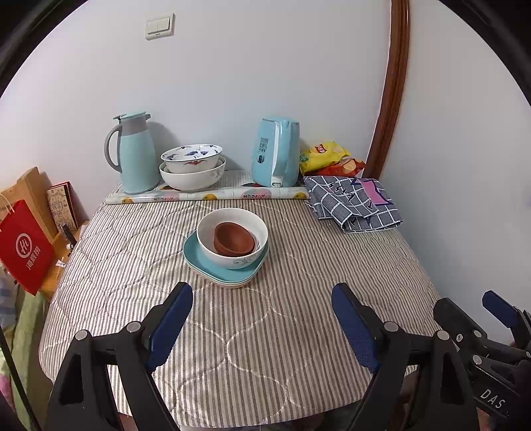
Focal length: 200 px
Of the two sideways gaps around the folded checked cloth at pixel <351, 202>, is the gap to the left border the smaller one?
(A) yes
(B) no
(B) no
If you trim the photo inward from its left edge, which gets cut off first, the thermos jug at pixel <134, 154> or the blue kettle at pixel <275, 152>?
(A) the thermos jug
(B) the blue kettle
(A) the thermos jug
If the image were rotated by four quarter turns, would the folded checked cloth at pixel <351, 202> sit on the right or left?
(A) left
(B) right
(B) right
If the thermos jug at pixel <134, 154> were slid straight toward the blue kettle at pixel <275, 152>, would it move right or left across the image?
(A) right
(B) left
(A) right
